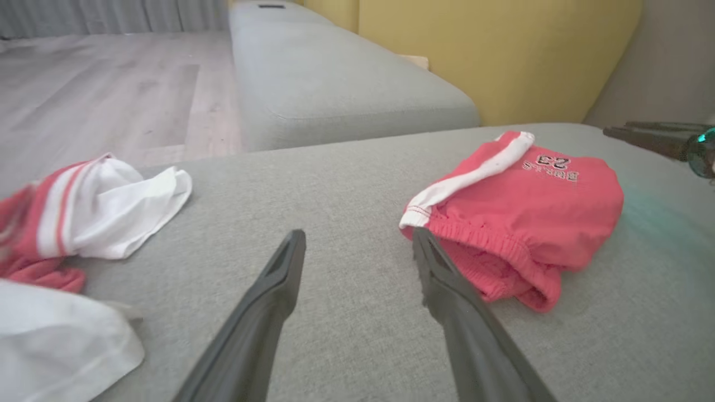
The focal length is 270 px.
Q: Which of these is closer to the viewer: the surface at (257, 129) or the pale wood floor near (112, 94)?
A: the surface at (257, 129)
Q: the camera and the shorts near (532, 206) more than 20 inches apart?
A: no
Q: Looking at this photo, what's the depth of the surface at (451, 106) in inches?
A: around 26.5 inches
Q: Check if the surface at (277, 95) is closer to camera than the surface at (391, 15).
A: yes
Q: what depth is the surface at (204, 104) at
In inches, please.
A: around 55.1 inches
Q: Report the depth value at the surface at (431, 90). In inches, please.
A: around 27.2 inches
